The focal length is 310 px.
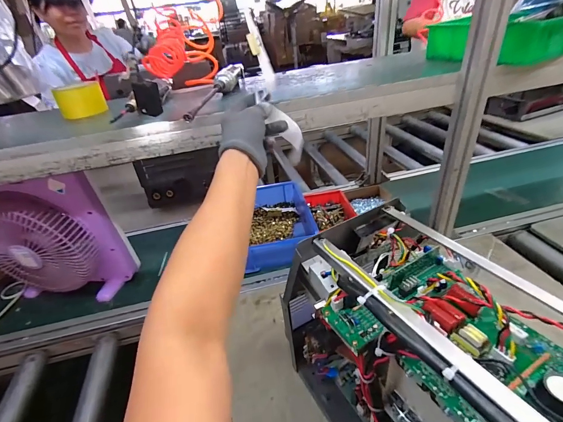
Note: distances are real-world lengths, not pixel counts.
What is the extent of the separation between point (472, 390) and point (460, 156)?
551mm

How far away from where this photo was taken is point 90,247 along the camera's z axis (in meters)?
0.660

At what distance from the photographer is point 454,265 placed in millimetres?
383

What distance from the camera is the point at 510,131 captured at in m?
1.312

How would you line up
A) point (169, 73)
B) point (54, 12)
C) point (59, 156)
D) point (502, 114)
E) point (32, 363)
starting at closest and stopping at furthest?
point (59, 156) < point (32, 363) < point (169, 73) < point (54, 12) < point (502, 114)

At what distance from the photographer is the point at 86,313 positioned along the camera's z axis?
705 millimetres

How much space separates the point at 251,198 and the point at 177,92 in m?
0.491

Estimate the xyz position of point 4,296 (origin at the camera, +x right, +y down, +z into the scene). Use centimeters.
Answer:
(-72.5, 22.3, 77.4)

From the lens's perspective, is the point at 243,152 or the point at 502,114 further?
the point at 502,114

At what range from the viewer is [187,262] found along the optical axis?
10.72 inches

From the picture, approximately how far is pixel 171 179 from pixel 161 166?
0.179 ft

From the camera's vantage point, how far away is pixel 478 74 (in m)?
0.573

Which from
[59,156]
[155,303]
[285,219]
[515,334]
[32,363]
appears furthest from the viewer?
[285,219]

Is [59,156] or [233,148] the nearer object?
[233,148]

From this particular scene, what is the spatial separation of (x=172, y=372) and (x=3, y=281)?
2.836ft

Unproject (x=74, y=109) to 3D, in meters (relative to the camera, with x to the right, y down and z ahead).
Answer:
(-0.421, -0.206, 0.607)

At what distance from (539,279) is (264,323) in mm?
588

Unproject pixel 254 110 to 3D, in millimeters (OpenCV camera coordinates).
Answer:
(-36, -131, 394)

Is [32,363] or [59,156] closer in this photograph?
[59,156]

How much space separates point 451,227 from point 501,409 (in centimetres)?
61.6

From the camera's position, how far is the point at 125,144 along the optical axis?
20.28 inches

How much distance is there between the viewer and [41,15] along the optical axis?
110.1 centimetres

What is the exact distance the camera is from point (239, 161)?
1.170ft
